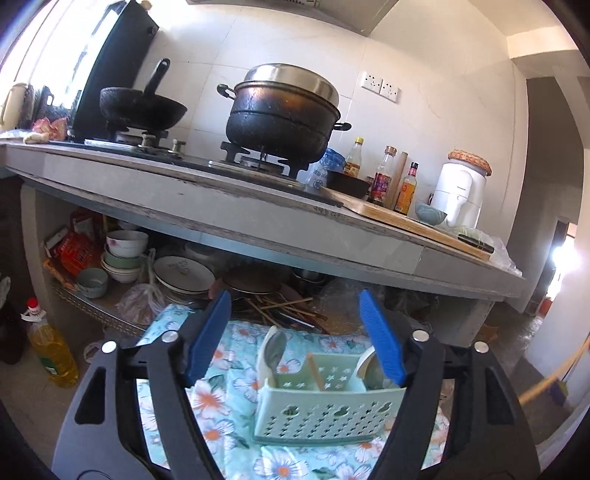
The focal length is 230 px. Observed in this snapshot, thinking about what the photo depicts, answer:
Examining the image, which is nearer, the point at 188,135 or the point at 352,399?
the point at 352,399

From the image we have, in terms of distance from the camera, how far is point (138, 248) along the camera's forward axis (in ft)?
1.847

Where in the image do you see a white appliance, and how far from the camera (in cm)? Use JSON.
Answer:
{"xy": [459, 196], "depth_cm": 66.6}

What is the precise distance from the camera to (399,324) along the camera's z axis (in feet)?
0.276

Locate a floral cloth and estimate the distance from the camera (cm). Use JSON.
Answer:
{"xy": [221, 399], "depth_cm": 25.1}

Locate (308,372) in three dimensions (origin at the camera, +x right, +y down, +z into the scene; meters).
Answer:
(0.015, 0.169, 0.243)

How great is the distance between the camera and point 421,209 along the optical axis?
65.1 cm

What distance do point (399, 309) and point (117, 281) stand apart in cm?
93.2

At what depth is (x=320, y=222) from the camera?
32.2 centimetres

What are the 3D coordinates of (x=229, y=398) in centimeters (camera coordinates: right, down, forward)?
(-9.7, 23.9, 25.7)

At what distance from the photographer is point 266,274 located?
69.0cm

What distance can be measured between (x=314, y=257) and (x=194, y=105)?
809mm

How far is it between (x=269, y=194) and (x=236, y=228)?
6.7 centimetres

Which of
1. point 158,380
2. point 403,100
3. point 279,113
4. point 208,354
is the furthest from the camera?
point 403,100

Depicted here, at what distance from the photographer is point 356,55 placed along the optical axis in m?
0.726

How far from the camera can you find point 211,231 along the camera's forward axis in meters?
0.310

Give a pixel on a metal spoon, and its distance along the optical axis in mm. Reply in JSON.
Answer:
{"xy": [275, 351], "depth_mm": 233}

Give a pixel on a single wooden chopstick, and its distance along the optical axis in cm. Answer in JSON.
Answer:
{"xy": [316, 371], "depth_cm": 23.7}

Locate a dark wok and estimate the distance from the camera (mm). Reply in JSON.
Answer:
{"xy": [142, 109], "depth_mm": 396}

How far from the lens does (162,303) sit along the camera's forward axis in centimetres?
50.1

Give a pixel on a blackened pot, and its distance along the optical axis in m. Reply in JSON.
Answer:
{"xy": [282, 118], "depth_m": 0.432}

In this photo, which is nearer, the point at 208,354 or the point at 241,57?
the point at 208,354

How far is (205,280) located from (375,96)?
955 mm
